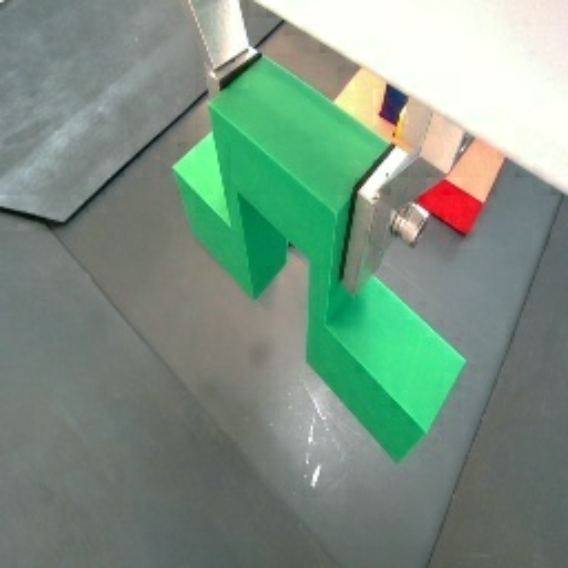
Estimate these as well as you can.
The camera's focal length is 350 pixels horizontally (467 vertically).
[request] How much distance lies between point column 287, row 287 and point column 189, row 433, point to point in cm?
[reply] 18.1cm.
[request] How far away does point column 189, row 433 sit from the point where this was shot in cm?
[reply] 34.5cm.
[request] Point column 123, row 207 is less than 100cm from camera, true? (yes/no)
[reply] Yes.
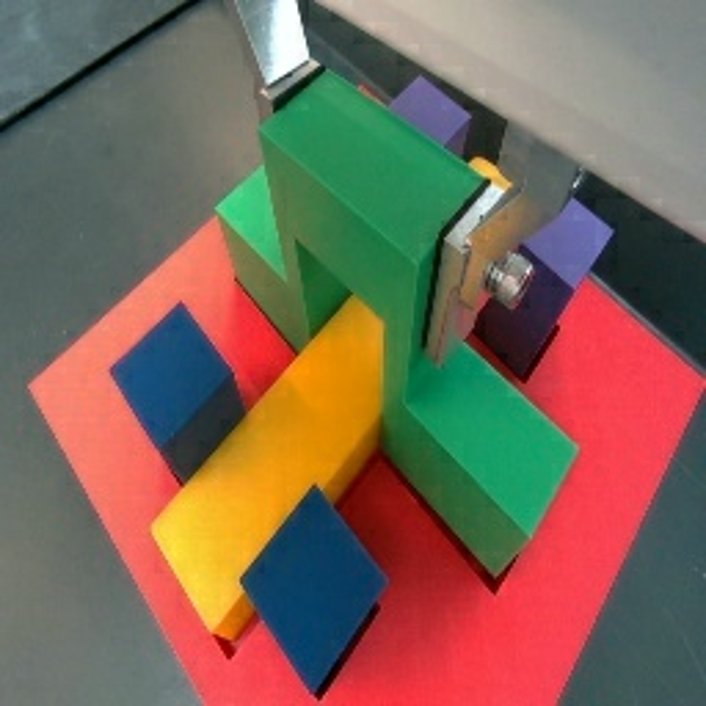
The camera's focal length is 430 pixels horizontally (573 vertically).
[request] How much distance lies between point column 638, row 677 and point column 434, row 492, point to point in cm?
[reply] 13.8cm.
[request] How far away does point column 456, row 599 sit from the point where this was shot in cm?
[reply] 16.8cm.
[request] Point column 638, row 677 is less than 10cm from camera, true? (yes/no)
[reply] No.
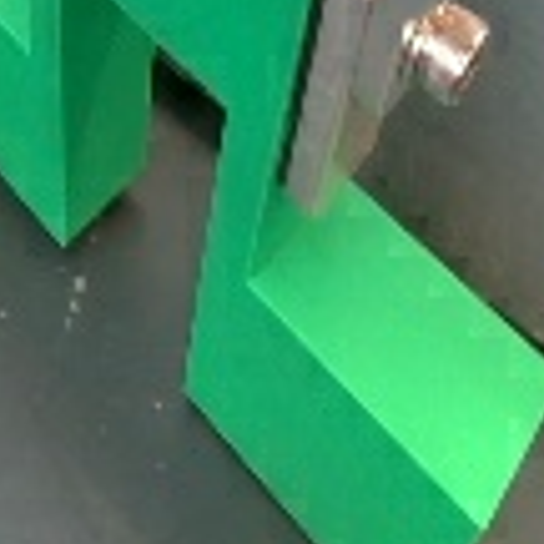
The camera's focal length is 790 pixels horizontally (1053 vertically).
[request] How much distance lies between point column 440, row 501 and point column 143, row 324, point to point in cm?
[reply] 8.2cm.
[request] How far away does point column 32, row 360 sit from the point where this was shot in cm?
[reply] 19.0cm.
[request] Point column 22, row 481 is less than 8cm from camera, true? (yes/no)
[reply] No.
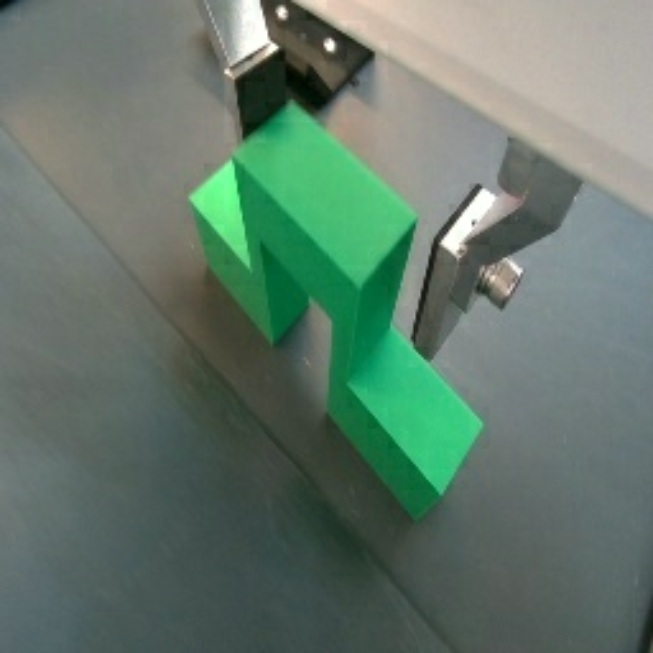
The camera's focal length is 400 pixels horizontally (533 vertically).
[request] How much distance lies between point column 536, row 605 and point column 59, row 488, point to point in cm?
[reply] 19.8cm.
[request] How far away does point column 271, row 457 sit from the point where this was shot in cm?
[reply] 18.5cm.
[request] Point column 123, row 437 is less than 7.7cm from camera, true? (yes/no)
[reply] No.
